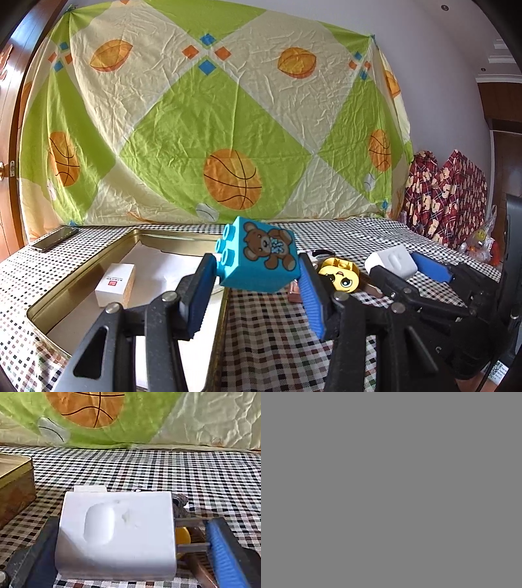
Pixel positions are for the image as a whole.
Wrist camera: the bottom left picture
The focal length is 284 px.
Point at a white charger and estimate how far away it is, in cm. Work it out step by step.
Pixel: (118, 534)
Opposite edges: (59, 531), (175, 536)
Span in the image = √((175 − 59)² + (536 − 531)²) = 116 px
Actual span ≈ 4.5 cm
Depth = focal length × actual span ÷ span in the image = 284 × 4.5 ÷ 116 = 11.0 cm
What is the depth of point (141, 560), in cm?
9.8
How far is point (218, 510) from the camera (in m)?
0.320
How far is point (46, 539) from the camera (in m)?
0.096
